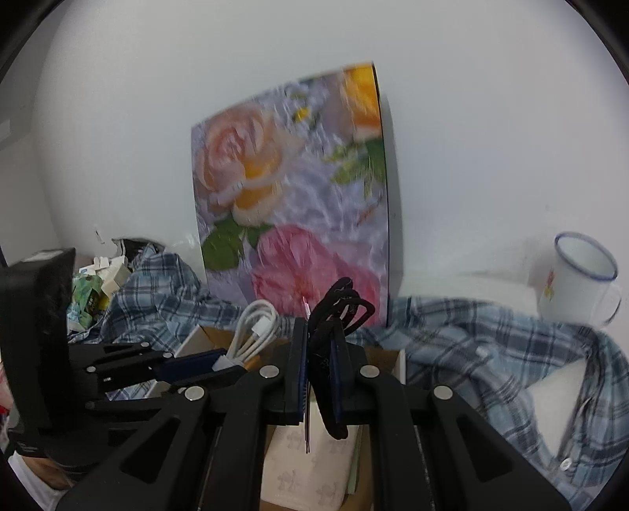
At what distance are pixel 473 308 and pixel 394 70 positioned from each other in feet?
0.968

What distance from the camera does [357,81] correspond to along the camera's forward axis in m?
0.198

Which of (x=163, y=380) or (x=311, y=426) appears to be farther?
(x=311, y=426)

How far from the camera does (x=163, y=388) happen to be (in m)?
0.204

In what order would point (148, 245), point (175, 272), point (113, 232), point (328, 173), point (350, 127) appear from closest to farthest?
point (350, 127), point (328, 173), point (175, 272), point (148, 245), point (113, 232)

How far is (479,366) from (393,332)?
0.105 metres

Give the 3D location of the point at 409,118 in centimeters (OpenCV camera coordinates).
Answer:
(11.8, -17.9, 24.4)

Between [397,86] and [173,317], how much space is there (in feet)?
1.457

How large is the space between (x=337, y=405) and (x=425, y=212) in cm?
29.7

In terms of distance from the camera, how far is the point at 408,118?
0.245 m

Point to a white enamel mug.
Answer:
(578, 278)

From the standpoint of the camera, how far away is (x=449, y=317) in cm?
23.1

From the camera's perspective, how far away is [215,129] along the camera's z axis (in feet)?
0.972

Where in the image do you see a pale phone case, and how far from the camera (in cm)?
(310, 464), 14.0 cm

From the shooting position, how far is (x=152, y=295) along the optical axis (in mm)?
369

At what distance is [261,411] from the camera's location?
6.2 centimetres

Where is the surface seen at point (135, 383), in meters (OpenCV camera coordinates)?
(-0.128, 0.087, 0.121)

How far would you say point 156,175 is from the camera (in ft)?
1.424

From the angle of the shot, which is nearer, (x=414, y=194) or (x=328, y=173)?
(x=328, y=173)
